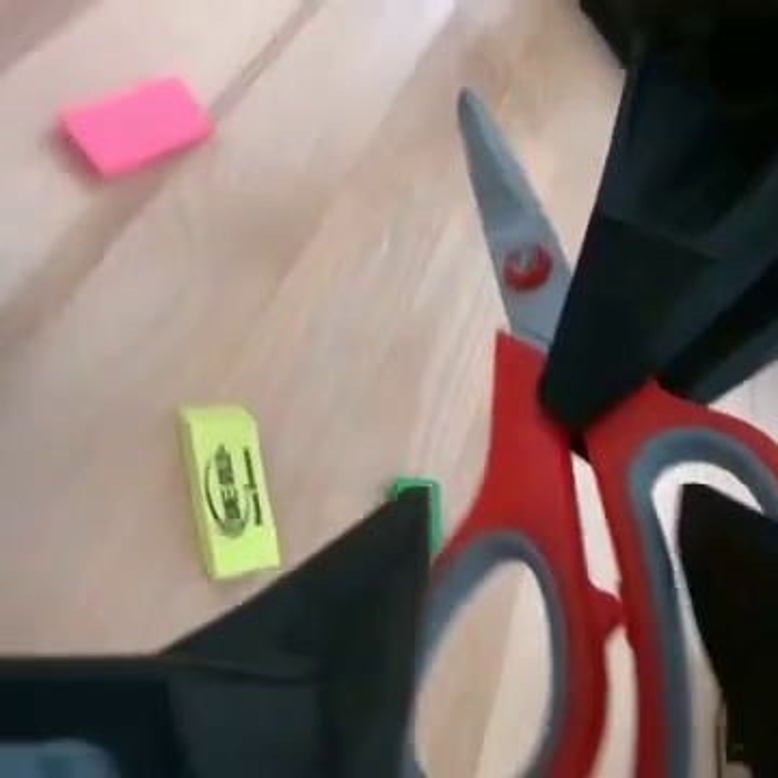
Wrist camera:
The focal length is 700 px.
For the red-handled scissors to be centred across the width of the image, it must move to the left.
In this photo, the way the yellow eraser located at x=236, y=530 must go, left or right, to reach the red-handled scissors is right.
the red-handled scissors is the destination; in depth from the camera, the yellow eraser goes closer
